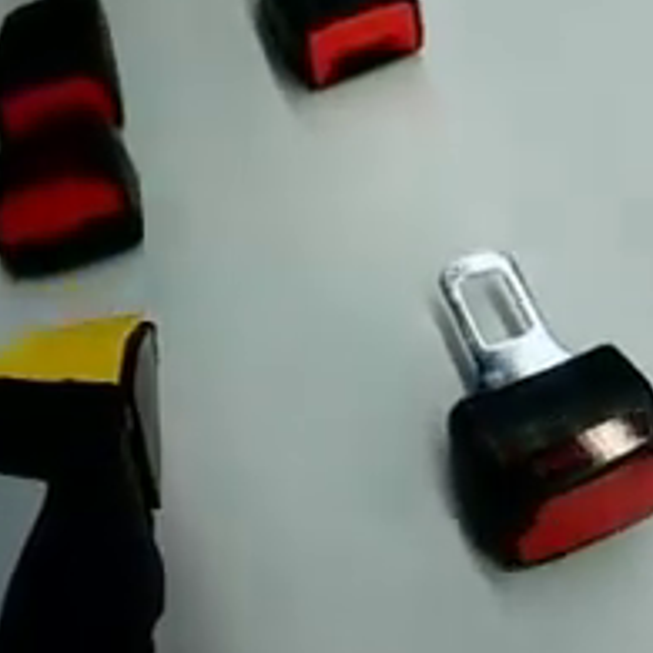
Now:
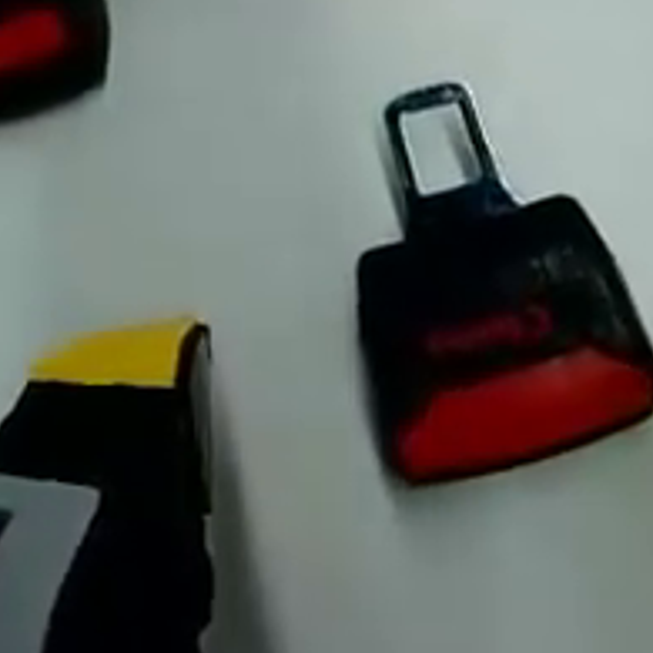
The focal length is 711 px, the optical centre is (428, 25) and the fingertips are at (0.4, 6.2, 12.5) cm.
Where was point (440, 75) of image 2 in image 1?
[478, 243]
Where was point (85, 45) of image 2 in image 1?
[126, 207]
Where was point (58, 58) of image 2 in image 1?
[103, 221]
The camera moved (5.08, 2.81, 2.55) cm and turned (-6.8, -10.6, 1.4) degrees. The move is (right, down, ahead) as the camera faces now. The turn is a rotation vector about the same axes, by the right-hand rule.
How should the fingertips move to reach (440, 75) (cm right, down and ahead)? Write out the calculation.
Match in image 1: (478, 243)
Lens distortion: small
Without the rotation = (478, 243) rotated by (6.8, 10.6, -1.4) degrees = (615, 156)
Parallax in x = 615 - 440 = 175 px
Pixels from centre = 615 - 428 = 187 px
Depth = (focal length * move right - pixels from centre * move ahead) / parallax = (711 * 5.08 - 187 * 2.55) / 175 = (3611.88 - 476.85) / 175 = 3135.03 / 175 = 17.9 cm
Right of the camera = (x - centre x) * depth / focal length = (440 - 428) * 17.9 / 711 = 0.3 cm
Down from the camera = (y - centre y) * depth / focal length = (75 - 25) * 17.9 / 711 = 1.3 cm
Offset = (right, down, depth) - fingertips = (0.3, 1.3, 17.9) - (0.4, 6.2, 12.5) = (-0.1, -4.9, 5.4) cm
Would the fingertips close on that exact spot? no
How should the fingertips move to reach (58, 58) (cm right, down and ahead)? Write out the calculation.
Match in image 1: (103, 221)
Lens distortion: significant, but it mostly cancels in the depth
Without the rotation = (103, 221) rotated by (6.8, 10.6, -1.4) degrees = (260, 129)
Parallax in x = 260 - 58 = 202 px
Pixels from centre = 260 - 428 = -168 px
Depth = (focal length * move right - pixels from centre * move ahead) / parallax = (711 * 5.08 - (-168) * 2.55) / 202 = (3611.88 - (-428.4)) / 202 = 4040.28 / 202 = 20.0 cm
Right of the camera ~ -11.5 cm
Down from the camera ~ 1.0 cm
Offset = (right, down, depth) - fingertips = (-11.5, 1.0, 20.0) - (0.4, 6.2, 12.5) = (-11.9, -5.2, 7.5) cm
Would the fingertips close on that exact spot? no
